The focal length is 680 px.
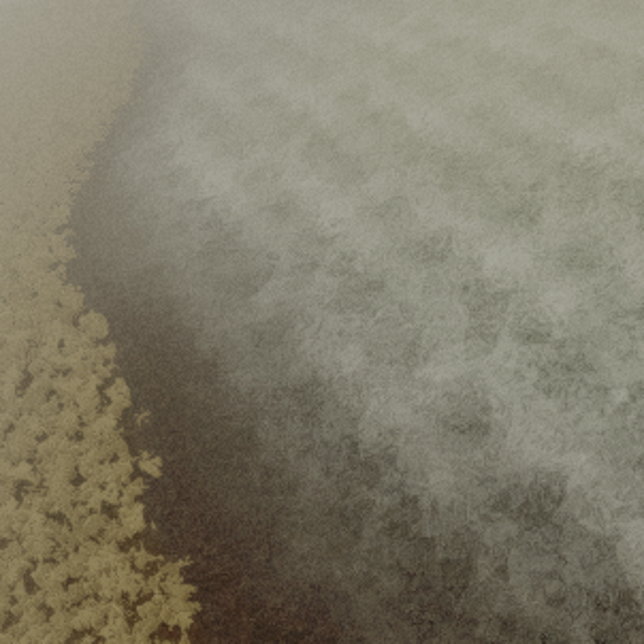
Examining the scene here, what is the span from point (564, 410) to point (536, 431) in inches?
28.4

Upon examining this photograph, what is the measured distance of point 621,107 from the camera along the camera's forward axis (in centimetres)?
2030

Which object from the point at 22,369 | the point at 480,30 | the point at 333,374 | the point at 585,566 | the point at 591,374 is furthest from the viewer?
the point at 480,30

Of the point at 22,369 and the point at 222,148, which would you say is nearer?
the point at 22,369

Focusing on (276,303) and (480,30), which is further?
(480,30)

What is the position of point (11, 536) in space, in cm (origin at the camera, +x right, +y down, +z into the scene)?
(-653, 443, 1398)

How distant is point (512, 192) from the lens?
18.6m

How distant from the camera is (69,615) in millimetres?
12322

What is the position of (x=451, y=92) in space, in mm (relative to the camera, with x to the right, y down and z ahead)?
(4201, -7770, 22973)

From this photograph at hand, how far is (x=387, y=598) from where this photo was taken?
11849 millimetres

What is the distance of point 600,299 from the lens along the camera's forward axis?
1544cm

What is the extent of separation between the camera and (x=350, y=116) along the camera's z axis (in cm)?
2327

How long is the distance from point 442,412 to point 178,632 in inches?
251

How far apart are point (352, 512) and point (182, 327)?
6.91 m

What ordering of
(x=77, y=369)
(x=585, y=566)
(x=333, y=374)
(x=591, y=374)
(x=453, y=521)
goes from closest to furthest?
(x=585, y=566) → (x=453, y=521) → (x=591, y=374) → (x=333, y=374) → (x=77, y=369)

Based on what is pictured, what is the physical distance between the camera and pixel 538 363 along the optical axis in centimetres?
1457

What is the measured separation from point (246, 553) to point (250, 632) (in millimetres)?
1379

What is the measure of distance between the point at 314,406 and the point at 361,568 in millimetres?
3642

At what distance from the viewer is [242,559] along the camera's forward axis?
41.8ft

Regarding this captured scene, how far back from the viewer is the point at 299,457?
14.0m

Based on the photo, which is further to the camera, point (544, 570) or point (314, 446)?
point (314, 446)

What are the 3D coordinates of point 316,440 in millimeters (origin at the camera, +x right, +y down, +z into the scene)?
(-206, 2352, 14256)

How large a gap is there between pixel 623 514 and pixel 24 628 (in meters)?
10.6
